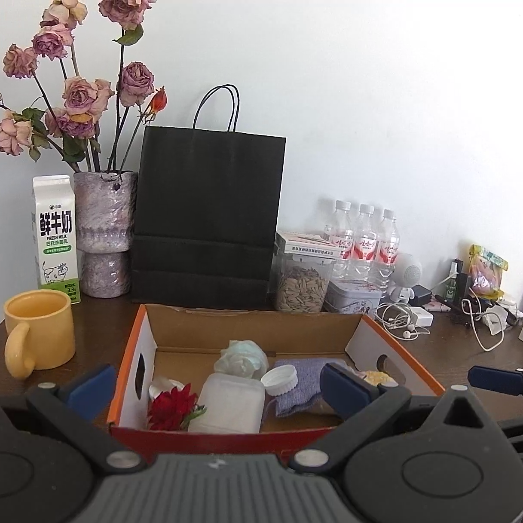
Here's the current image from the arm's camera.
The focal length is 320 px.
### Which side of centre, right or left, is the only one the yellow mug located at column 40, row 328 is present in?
Left.

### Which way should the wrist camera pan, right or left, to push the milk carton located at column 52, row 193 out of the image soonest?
Right.

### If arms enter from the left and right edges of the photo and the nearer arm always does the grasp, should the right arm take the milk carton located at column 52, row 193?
No.

